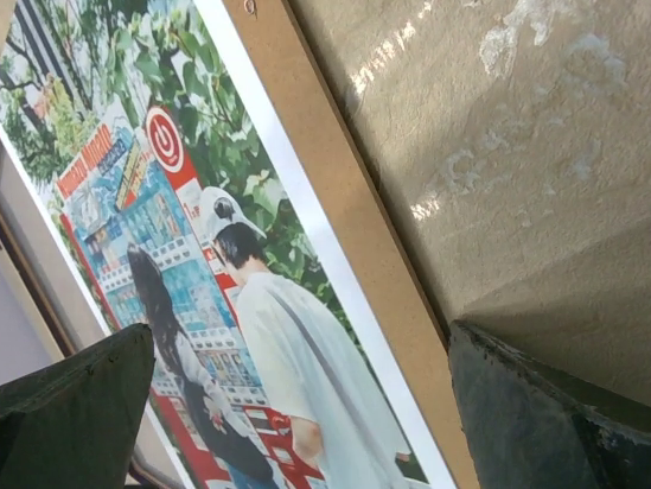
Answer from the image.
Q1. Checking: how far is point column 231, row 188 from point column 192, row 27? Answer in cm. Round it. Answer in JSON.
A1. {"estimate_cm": 6}

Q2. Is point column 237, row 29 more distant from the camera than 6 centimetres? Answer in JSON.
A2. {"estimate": true}

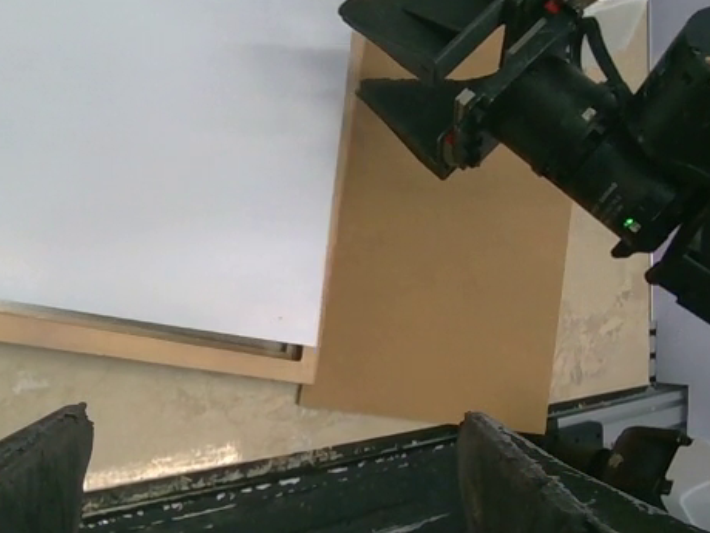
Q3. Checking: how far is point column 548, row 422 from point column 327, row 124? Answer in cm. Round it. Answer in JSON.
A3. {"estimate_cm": 39}

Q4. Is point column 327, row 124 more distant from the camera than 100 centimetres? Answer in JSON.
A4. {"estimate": false}

